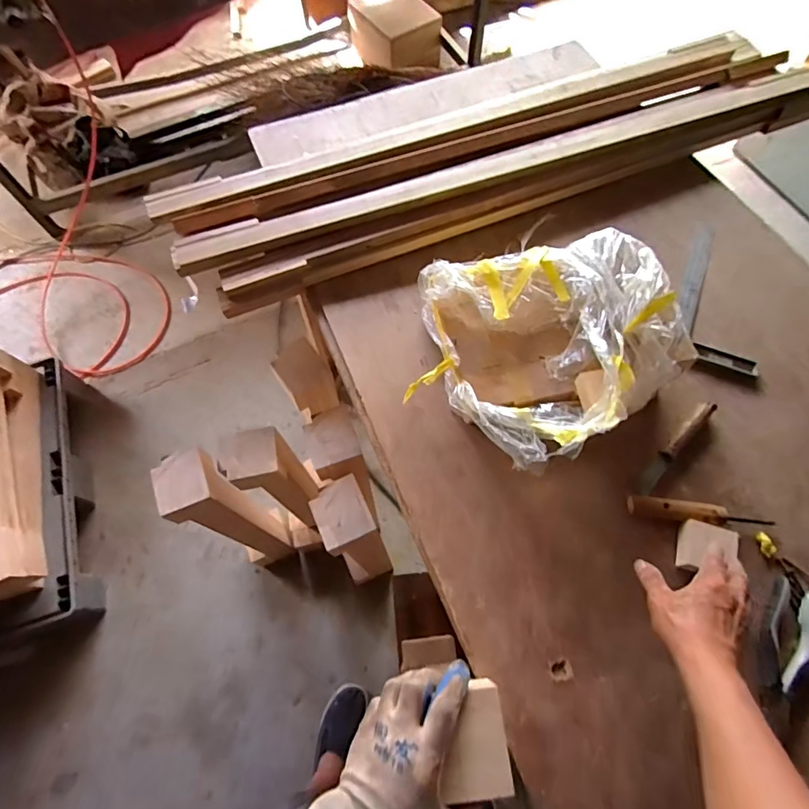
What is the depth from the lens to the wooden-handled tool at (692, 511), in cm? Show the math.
Opposite edges: (627, 504), (775, 523)
True size across the line of sight ~ 20.0 cm
Size in pixels = sqrt((775 - 627)**2 + (523 - 504)**2) = 149 px
Focal length ~ 470 px
Distance = focal length * true size / size in pixels = 470 * 20.0 / 149 = 63.1 cm
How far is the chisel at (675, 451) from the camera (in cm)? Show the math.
Opposite edges: (710, 403), (638, 493)
True size across the line of sight ~ 16.6 cm
Size in pixels = sqrt((710 - 638)**2 + (493 - 403)**2) = 115 px
Distance = focal length * true size / size in pixels = 470 * 16.6 / 115 = 67.8 cm
